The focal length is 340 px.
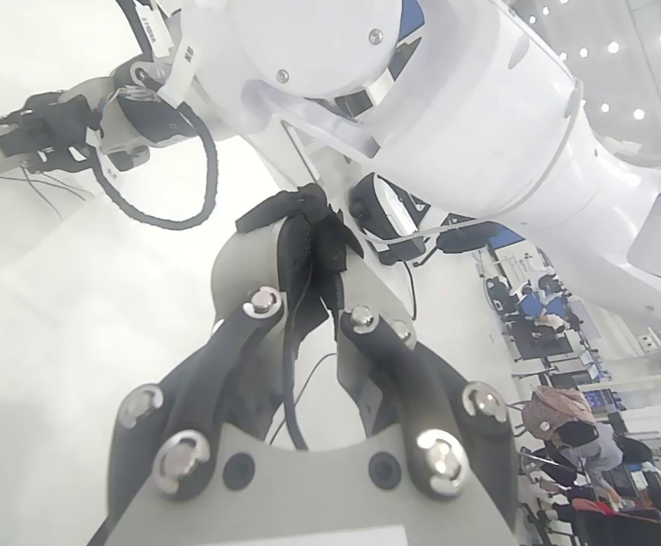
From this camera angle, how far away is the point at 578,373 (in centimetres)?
530.6

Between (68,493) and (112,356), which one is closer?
(68,493)

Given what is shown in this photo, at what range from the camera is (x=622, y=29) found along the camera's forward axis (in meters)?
4.80

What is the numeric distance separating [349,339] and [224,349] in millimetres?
31

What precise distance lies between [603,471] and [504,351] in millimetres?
1975

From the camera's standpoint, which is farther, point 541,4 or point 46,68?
point 541,4

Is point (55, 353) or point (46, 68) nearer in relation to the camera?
point (55, 353)

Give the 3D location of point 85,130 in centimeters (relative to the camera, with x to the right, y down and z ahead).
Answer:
(-15.0, -8.8, 19.4)

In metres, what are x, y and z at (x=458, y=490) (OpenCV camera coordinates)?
(0.021, 0.035, 0.063)

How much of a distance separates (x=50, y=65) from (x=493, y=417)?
50.2 cm

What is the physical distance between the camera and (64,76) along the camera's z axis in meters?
0.35

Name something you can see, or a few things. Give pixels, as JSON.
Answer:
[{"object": "thin black zip tie", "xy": [287, 361]}]

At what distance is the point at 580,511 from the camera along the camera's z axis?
10.673ft

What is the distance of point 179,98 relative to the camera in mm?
159

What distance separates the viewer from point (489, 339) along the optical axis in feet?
15.96

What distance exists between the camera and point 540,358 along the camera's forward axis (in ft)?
17.83

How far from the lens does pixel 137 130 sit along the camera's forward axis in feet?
0.64

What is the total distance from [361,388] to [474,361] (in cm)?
425.8
